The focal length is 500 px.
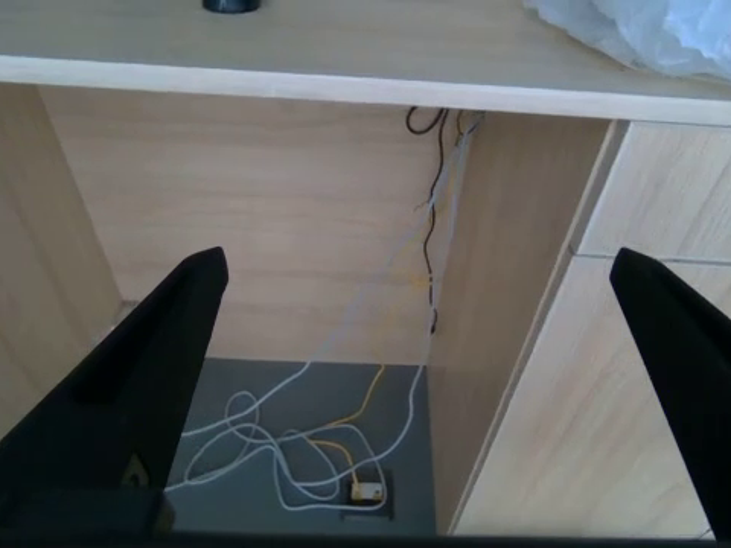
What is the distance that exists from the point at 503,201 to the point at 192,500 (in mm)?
911

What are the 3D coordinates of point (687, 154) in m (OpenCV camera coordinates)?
(0.261, -0.097, 0.391)

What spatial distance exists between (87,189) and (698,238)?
3.330ft

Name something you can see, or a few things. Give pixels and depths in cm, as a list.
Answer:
- bag (705, 37): 32.3 cm

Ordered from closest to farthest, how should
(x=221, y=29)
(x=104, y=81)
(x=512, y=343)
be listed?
(x=104, y=81) < (x=221, y=29) < (x=512, y=343)

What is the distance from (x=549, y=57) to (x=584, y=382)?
0.385 meters

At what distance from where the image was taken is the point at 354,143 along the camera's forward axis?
915 millimetres

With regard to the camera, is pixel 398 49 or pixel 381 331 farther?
pixel 381 331

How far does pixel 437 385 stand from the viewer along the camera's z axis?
112.8 cm

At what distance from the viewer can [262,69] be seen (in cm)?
32.5

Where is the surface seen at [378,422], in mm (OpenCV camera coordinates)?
(34, 363, 1201)

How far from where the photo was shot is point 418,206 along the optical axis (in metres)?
0.996

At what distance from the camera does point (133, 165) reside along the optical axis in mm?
956

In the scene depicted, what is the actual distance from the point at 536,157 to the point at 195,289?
1.733 feet

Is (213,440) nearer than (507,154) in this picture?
No

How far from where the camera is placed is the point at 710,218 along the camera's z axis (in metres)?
0.430

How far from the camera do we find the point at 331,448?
1161mm

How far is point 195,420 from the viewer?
3.966 ft
